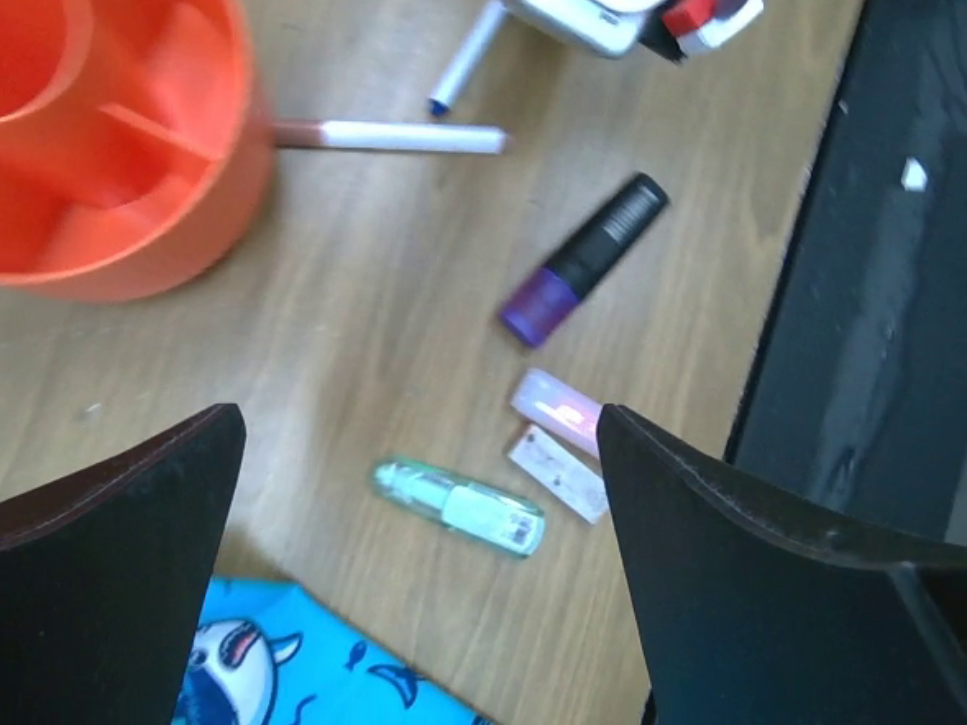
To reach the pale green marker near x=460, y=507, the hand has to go right.
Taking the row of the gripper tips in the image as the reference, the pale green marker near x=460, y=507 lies below it.
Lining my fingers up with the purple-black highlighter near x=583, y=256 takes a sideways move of 0.073 m right.
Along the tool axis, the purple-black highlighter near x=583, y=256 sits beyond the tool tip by 0.150 m.
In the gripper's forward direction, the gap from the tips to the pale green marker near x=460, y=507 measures 0.052 m.
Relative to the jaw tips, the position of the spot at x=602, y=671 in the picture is lower.
